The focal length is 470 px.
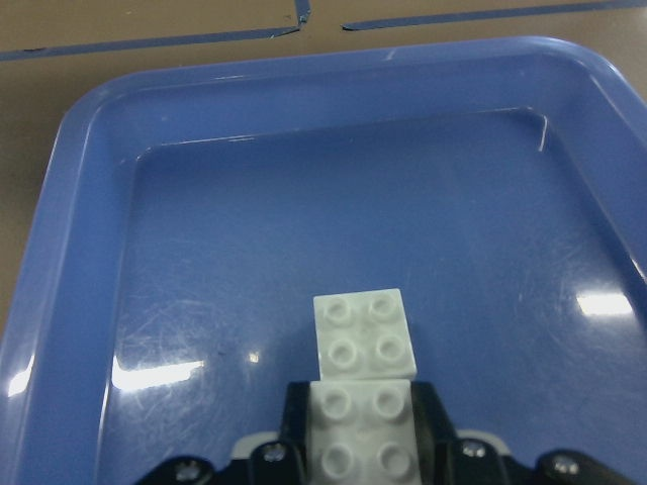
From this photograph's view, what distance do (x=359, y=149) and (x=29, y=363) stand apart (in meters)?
0.169

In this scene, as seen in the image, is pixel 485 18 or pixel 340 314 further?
pixel 485 18

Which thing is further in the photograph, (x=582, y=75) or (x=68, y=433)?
(x=582, y=75)

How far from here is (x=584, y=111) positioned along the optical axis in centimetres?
22.8

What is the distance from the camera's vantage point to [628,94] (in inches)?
8.46

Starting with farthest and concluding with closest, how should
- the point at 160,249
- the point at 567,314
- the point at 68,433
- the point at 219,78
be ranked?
1. the point at 219,78
2. the point at 160,249
3. the point at 567,314
4. the point at 68,433

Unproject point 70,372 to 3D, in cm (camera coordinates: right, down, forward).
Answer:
(-9.2, 4.7, 16.4)

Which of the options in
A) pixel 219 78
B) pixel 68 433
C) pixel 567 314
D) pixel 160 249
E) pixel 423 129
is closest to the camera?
pixel 68 433

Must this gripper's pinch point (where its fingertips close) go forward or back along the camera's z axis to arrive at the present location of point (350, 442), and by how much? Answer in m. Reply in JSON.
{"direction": "back", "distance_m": 0.020}

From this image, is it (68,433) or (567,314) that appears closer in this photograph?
(68,433)

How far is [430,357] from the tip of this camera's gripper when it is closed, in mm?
36

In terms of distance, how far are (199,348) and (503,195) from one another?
0.153 metres

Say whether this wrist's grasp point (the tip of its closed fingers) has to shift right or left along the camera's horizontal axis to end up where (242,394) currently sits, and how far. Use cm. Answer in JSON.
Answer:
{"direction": "left", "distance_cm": 4.3}

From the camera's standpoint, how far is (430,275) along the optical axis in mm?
198

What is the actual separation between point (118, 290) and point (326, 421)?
10.9 cm

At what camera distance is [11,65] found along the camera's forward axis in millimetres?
292

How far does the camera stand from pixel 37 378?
0.150 m

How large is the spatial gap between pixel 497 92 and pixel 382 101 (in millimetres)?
63

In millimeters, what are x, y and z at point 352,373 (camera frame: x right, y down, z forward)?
(8, 44, 154)

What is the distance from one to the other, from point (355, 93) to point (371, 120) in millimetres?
18

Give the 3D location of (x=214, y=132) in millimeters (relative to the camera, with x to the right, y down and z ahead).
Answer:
(-60, -56, 245)

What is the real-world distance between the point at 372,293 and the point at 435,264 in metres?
0.045

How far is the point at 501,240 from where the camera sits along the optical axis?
0.208 metres

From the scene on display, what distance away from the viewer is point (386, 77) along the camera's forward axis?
23.7cm

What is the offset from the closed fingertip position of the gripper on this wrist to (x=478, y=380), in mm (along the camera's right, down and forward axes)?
(44, -8, 13)

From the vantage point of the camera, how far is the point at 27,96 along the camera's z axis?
0.898ft

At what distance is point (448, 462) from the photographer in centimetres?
11.4
